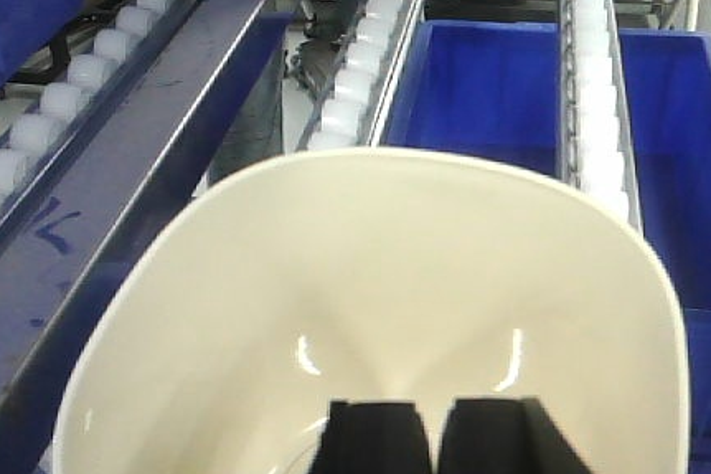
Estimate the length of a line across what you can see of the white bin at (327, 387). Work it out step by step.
True size ≈ 15.2 cm
Endpoints: (52, 445), (681, 313)
Size in pixels = sqrt((681 - 52)^2 + (445 - 313)^2) = 643 px
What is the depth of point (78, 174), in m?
0.386
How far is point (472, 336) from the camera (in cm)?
28.2
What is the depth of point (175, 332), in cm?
23.6
